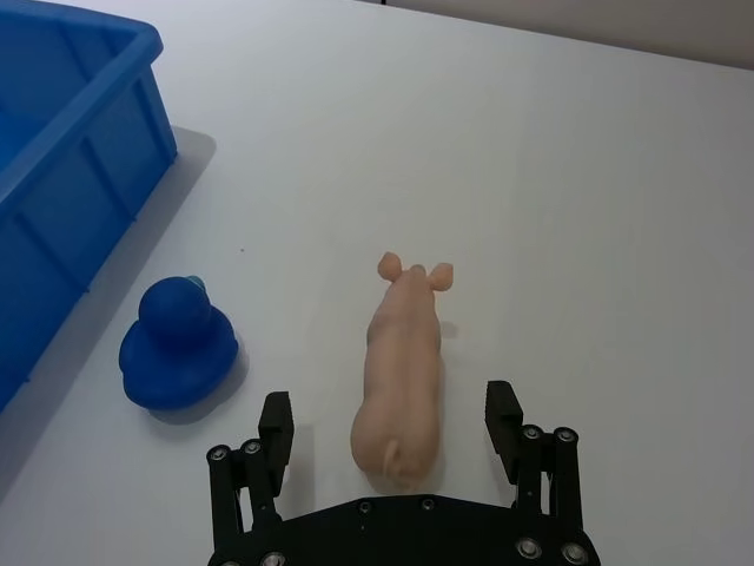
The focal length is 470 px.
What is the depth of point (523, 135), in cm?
32.4
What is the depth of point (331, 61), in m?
0.358
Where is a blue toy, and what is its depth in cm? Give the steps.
Pixel: (179, 350)
Edges: (151, 409), (204, 292)
Span in pixels = √((204 − 151)² + (409 − 292)²) = 128 px
Real span ≈ 5.0 cm
Depth = focal length × real span / span in pixels = 470 × 5.0 / 128 = 18.4 cm
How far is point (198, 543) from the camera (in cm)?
17.1
